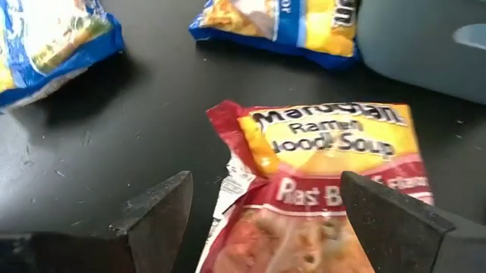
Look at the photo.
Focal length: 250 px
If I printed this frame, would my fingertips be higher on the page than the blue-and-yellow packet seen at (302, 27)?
no

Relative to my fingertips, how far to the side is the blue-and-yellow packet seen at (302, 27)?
right by 2.7 centimetres

